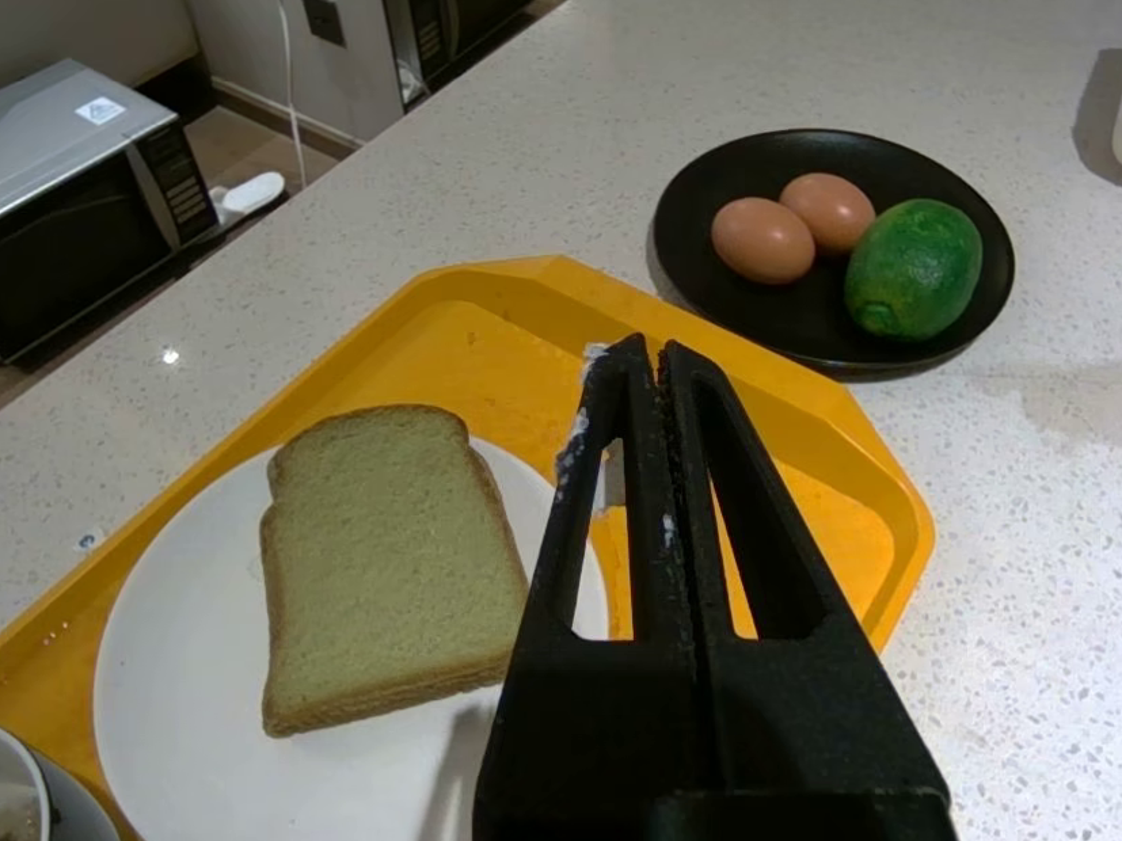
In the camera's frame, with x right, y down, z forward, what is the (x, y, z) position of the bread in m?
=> (-0.076, 0.067, 0.371)
